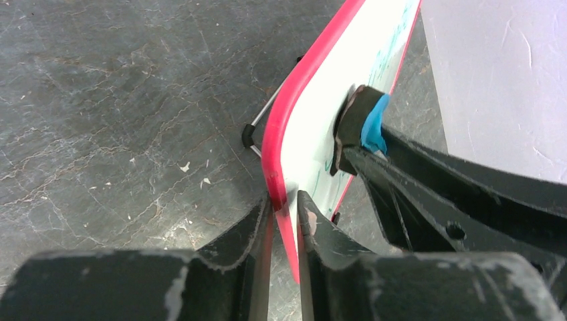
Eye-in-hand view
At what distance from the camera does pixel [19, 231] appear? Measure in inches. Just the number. 7.8
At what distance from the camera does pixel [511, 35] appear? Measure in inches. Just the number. 22.1
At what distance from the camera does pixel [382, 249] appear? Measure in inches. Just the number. 18.8
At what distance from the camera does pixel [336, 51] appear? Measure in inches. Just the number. 4.6
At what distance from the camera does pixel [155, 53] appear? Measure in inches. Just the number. 10.3
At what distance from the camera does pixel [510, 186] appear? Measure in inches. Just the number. 6.0
